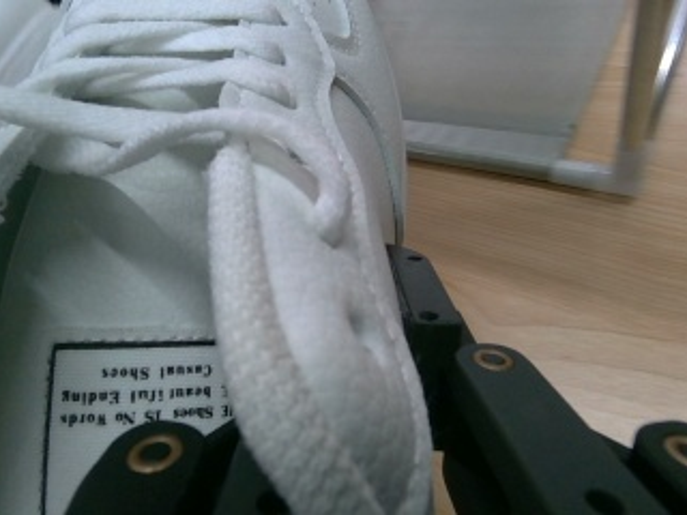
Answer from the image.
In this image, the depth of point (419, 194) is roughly 25cm.
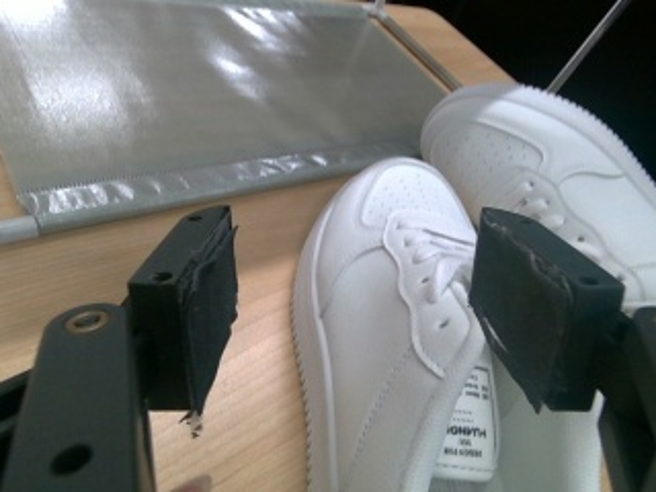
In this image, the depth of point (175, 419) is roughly 19cm.
